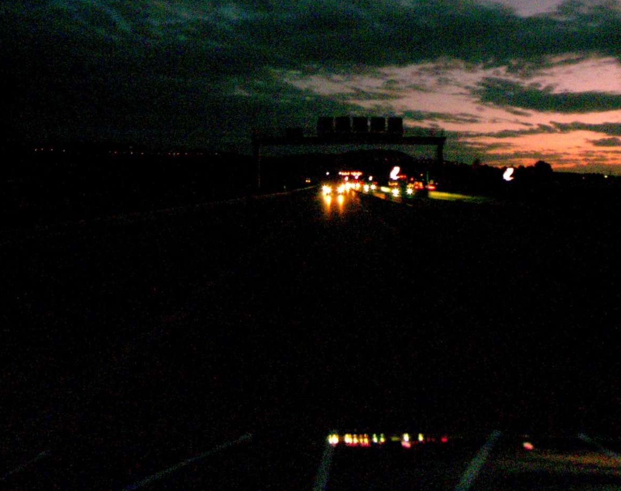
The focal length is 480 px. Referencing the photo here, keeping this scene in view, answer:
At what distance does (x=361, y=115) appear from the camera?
170ft

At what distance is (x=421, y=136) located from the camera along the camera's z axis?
50.6m

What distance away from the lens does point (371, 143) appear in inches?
2036

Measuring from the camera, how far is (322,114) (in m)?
49.9

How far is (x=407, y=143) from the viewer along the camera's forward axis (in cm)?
5150

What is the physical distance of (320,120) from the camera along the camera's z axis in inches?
2041

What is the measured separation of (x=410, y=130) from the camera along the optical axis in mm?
50535
